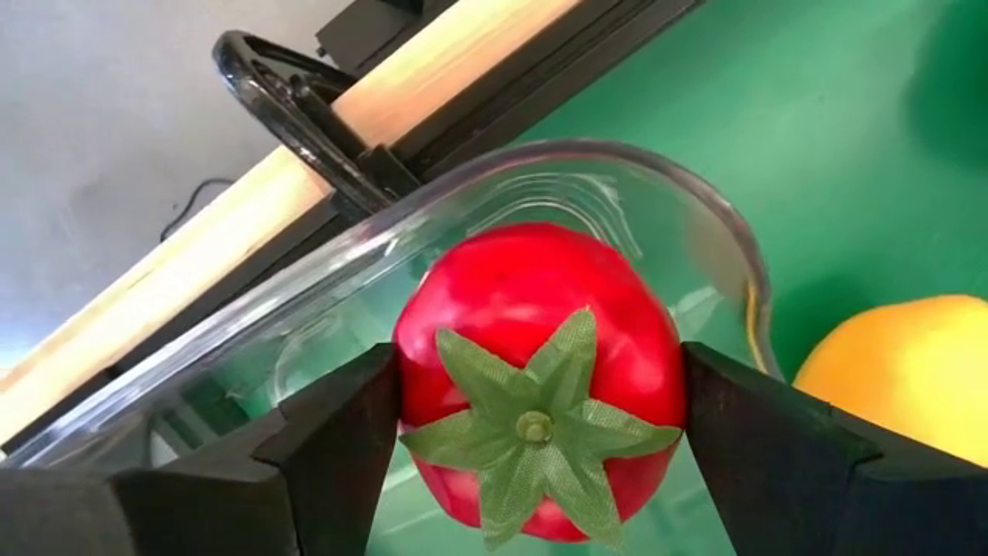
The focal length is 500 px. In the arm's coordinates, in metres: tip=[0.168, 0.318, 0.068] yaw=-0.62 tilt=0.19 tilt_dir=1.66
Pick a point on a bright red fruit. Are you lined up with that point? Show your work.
Bright red fruit: at (539, 379)
Spot straight below the gripper: (543, 370)
Offset right in the picture ~ 0.000 m
Offset up in the picture ~ 0.007 m
Picture right, in the arm's axes = (cos(yaw), sin(yaw)) = (cos(-0.62), sin(-0.62)) = (0.814, -0.581)
Picture up, in the arm's axes = (-sin(yaw), cos(yaw)) = (0.581, 0.814)
Move = offset right * picture right + offset up * picture up = 0.000 * (0.814, -0.581) + 0.007 * (0.581, 0.814) = (0.004, 0.006) m
New position = tip + move = (0.168, 0.318) + (0.004, 0.006) = (0.172, 0.324) m
Distance to move = sqrt(0.004**2 + 0.006**2) = 0.007 m
Lined up (within 0.02 m)? 0.007 < 0.02, so yes
